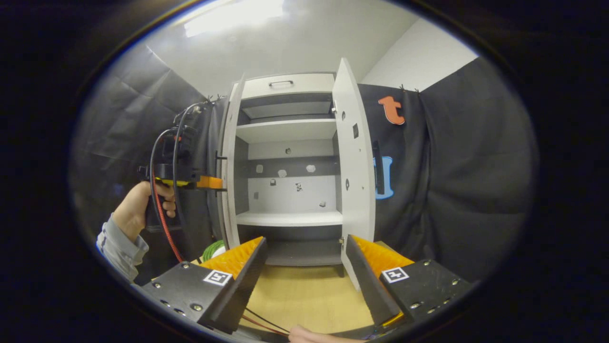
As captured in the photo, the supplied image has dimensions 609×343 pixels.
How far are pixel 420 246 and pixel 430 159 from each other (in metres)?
0.684

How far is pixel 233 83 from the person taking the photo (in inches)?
21.03

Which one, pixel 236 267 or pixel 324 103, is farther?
pixel 324 103

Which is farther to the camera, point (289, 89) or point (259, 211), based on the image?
point (259, 211)

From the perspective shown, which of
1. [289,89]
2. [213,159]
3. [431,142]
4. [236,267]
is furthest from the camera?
[213,159]

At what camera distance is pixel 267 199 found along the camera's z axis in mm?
784

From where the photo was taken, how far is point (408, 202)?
30.56 inches

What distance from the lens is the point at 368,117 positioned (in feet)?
2.647

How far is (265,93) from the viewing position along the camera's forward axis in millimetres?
533

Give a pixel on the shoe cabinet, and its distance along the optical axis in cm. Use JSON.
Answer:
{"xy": [285, 86], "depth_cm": 52.8}

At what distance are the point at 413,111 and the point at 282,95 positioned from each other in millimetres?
837

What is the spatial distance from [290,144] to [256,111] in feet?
0.876

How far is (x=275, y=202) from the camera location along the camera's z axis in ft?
2.576

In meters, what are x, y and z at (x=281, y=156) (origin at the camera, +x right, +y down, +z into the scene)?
(-0.123, -0.108, 0.781)

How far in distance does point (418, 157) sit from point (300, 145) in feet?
2.354

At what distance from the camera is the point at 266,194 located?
2.570 feet

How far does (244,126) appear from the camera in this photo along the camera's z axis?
53.2 cm

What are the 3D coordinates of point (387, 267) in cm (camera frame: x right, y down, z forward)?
(6.0, 7.7, 8.0)
